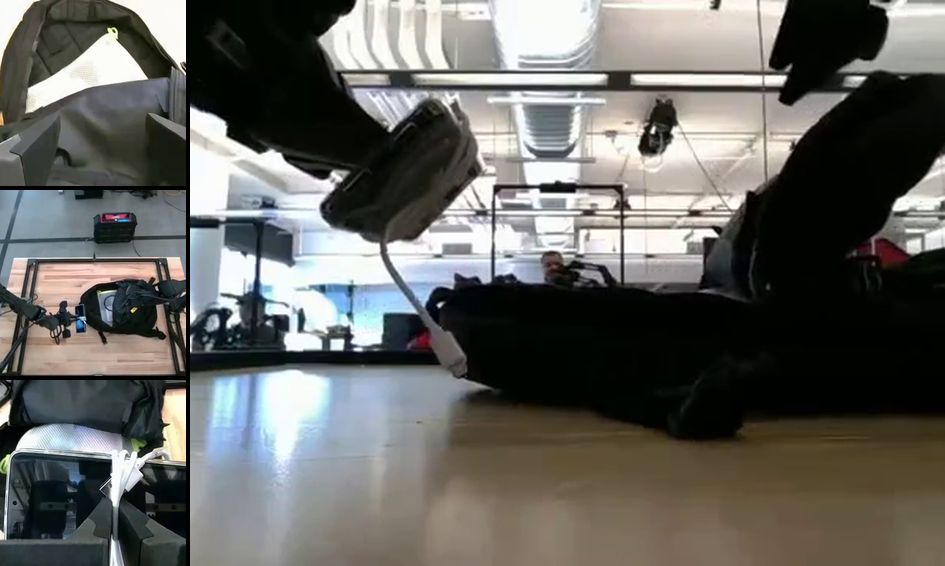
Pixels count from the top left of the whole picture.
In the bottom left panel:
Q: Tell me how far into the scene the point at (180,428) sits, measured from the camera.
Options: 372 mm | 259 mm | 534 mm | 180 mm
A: 372 mm
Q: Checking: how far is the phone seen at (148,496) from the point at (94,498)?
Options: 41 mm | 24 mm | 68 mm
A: 41 mm
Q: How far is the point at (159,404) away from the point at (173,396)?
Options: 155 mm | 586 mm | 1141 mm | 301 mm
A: 301 mm
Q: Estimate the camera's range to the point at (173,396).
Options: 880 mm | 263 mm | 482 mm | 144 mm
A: 482 mm
